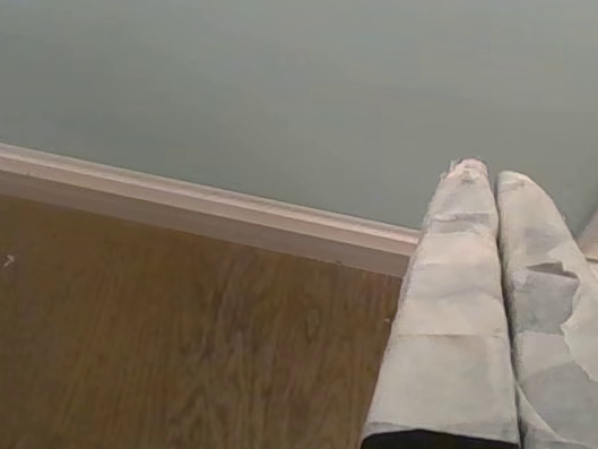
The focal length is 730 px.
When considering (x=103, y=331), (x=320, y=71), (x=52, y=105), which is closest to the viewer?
(x=320, y=71)

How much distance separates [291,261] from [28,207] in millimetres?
265

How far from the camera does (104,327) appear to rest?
2.345 feet

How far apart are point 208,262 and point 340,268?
128 millimetres

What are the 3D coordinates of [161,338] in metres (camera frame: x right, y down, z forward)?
(-0.124, 0.106, 0.707)

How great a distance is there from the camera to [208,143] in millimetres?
609

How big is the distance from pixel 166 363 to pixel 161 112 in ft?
0.792

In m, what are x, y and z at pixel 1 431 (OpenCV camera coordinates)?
(-0.254, 0.180, 0.681)

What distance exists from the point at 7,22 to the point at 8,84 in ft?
0.289

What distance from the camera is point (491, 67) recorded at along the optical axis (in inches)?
16.73

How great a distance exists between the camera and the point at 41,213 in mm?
770

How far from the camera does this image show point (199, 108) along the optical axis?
0.560 m

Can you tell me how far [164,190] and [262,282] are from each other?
4.94 inches

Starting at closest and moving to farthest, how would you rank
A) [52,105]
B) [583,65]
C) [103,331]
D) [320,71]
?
[583,65], [320,71], [52,105], [103,331]

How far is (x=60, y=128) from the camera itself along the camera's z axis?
0.658 meters

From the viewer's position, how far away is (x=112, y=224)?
2.488ft

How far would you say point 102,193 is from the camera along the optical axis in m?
0.733

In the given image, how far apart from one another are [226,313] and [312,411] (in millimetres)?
124

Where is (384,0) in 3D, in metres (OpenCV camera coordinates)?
(0.048, -0.124, 0.403)

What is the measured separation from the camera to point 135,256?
0.743 m

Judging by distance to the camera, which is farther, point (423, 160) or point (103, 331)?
point (103, 331)

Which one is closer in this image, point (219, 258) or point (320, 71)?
point (320, 71)
